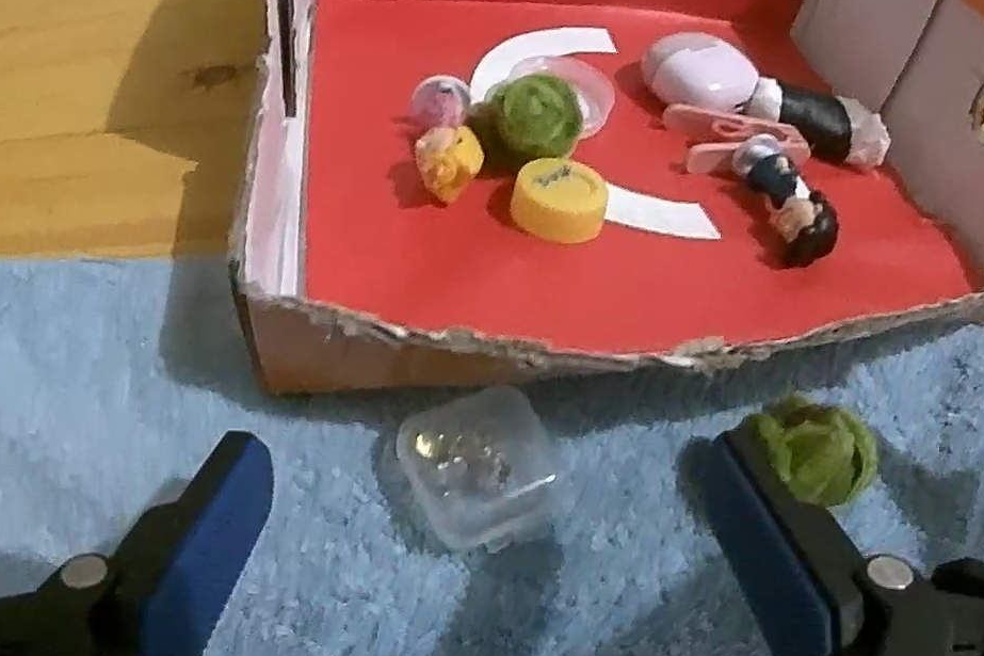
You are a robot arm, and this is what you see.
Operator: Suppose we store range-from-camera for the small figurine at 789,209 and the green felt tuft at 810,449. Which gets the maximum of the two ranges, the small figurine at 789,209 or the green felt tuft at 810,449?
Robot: The small figurine.
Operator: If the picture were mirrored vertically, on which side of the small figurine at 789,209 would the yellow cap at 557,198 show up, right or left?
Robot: Left.
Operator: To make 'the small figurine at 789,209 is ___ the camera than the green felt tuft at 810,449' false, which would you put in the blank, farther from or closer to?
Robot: Closer to.
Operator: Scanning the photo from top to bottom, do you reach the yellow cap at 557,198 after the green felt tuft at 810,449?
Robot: No.
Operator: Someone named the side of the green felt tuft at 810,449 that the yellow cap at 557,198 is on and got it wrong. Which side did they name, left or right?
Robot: Right.
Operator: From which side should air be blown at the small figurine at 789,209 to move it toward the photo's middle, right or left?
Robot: Right.
